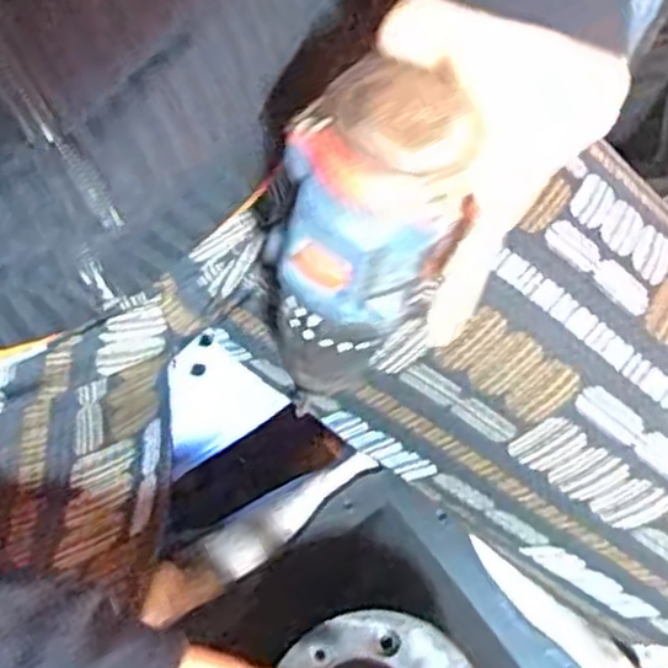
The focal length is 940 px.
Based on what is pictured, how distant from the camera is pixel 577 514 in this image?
408mm

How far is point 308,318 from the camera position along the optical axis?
13.59 inches

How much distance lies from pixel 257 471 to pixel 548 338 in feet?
1.22

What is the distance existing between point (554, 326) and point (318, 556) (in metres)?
0.18

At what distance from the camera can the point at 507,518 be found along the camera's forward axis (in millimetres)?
429

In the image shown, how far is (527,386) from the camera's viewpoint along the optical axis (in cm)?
40.1

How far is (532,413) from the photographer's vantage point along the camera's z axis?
0.40 metres

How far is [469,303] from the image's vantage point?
1.147 ft

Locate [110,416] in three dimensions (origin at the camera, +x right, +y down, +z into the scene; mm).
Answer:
(-104, 38, 446)

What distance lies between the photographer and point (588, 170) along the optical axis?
423 mm

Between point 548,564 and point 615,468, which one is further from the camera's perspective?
point 548,564

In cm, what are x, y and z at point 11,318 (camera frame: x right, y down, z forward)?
(-11.9, -0.7, 35.1)

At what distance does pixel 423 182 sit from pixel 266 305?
17.7 cm

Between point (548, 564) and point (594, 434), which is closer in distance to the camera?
point (594, 434)

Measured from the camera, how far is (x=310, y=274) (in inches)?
12.44

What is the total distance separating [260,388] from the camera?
552 mm

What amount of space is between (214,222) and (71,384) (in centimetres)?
10.9

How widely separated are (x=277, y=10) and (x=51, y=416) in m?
0.21

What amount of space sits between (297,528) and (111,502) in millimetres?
106

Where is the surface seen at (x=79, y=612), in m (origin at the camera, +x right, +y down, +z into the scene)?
(-0.087, 0.096, 0.333)
